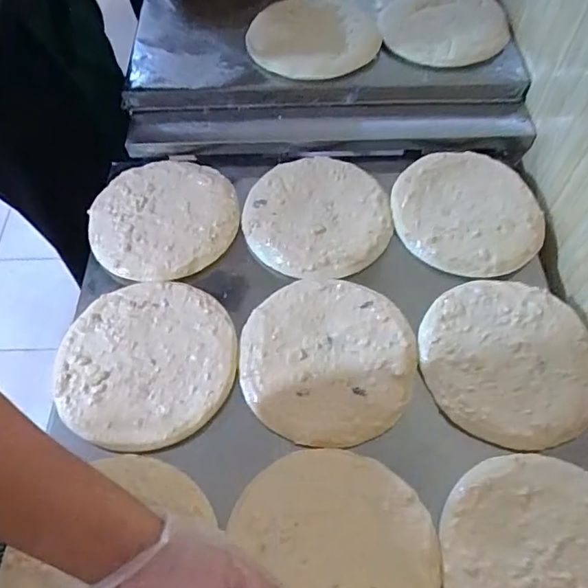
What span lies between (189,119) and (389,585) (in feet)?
2.19

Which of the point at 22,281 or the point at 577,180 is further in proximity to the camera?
the point at 22,281

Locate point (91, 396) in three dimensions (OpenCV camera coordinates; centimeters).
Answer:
(-22.5, 11.4, 56.6)

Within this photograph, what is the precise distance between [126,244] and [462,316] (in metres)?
0.43

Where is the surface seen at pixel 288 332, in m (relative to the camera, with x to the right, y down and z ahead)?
(-0.007, 0.046, 0.597)

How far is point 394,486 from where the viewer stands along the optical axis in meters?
0.51

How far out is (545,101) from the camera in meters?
0.73

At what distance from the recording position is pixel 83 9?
0.68 metres

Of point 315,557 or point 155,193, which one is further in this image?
point 155,193

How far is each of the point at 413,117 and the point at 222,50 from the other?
0.37 meters

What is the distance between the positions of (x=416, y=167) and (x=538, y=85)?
227mm

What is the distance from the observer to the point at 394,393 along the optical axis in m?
0.56

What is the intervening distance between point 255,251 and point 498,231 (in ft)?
1.06

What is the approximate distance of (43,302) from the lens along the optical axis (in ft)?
5.07

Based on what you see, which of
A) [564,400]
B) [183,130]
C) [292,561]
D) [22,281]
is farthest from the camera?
[22,281]

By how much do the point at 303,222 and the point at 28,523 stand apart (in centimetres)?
46.9

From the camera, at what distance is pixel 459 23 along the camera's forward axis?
0.83 meters

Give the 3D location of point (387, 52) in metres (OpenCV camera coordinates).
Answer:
(0.148, -0.382, 0.804)

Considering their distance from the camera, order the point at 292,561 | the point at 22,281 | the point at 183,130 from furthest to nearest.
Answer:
the point at 22,281
the point at 183,130
the point at 292,561

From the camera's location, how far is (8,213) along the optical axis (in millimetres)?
1660

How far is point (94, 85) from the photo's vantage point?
28.18 inches

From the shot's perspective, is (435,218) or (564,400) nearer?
(564,400)

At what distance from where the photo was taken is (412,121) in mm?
773
